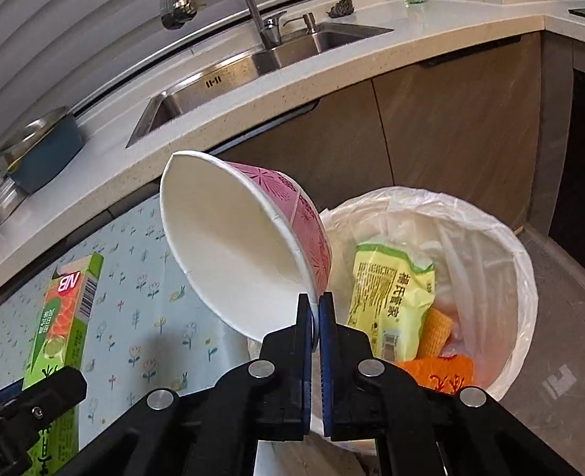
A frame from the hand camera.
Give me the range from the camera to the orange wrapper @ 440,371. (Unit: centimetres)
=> 27.7 cm
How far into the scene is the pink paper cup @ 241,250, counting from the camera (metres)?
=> 0.145 m
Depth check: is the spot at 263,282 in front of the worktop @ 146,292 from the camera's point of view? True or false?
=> True
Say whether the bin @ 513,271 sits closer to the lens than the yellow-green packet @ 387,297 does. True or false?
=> True
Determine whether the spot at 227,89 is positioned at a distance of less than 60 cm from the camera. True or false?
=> False
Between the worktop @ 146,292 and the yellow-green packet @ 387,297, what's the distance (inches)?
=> 10.1 in
